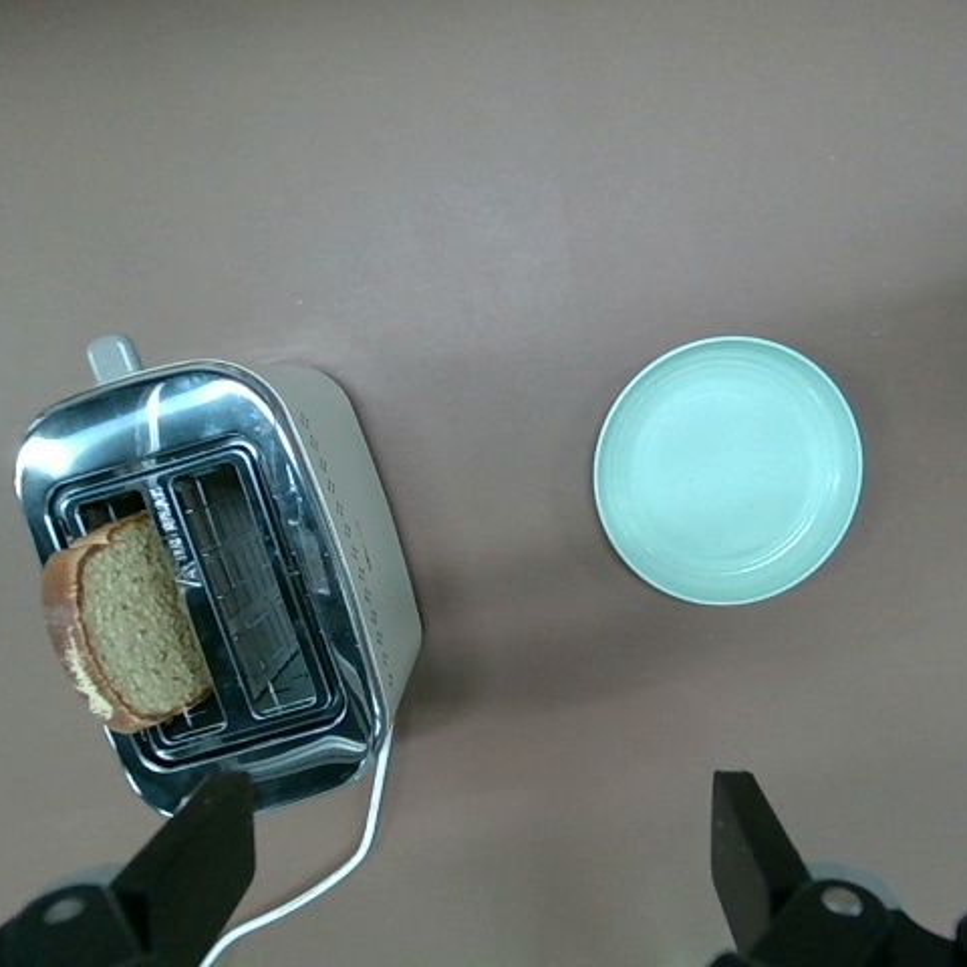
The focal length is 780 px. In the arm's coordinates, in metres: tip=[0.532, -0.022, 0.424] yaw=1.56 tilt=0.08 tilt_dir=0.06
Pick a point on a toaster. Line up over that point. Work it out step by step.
Toaster: at (248, 464)
Where the gripper would land: (517, 477)
Gap right in the picture ≈ -0.134 m
Gap up in the picture ≈ 0.038 m
Picture right, in the arm's axes = (cos(yaw), sin(yaw)) = (cos(1.56), sin(1.56)) = (0.011, 1.000)
Picture up, in the arm's axes = (-sin(yaw), cos(yaw)) = (-1.000, 0.011)
Move = gap right × picture right + gap up × picture up = -0.134 × (0.011, 1.000) + 0.038 × (-1.000, 0.011) = (-0.039, -0.134) m
Goal = tip + move = (0.532, -0.022) + (-0.039, -0.134) = (0.493, -0.156) m
Length of the move = √((-0.039)² + (-0.134)²) = 0.140 m
Lined up before moving (within 0.02 m)? 0.140 ≥ 0.02, so no
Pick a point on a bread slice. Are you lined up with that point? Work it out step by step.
Bread slice: at (117, 619)
Where the gripper would land: (517, 477)
Gap right in the picture ≈ -0.198 m
Gap up in the picture ≈ -0.036 m
Picture right, in the arm's axes = (cos(yaw), sin(yaw)) = (cos(1.56), sin(1.56)) = (0.011, 1.000)
Picture up, in the arm's axes = (-sin(yaw), cos(yaw)) = (-1.000, 0.011)
Move = gap right × picture right + gap up × picture up = -0.198 × (0.011, 1.000) + (-0.036) × (-1.000, 0.011) = (0.034, -0.198) m
Goal = tip + move = (0.532, -0.022) + (0.034, -0.198) = (0.566, -0.220) m
Length of the move = √(0.034² + (-0.198)²) = 0.201 m
Lined up (within 0.02 m)? 0.201 ≥ 0.02, so no
